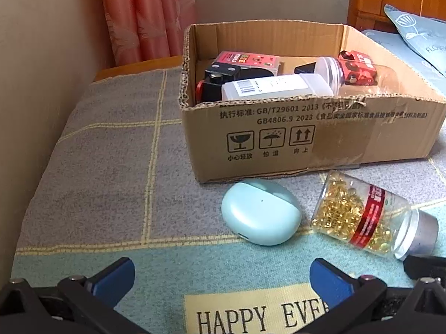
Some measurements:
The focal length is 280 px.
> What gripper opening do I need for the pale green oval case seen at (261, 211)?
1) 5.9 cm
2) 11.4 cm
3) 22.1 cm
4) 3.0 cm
1
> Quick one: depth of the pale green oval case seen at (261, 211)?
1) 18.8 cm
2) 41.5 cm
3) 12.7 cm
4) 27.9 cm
1
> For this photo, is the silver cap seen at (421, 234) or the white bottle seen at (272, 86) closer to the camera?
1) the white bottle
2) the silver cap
2
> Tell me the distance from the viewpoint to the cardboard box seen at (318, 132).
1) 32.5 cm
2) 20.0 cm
2
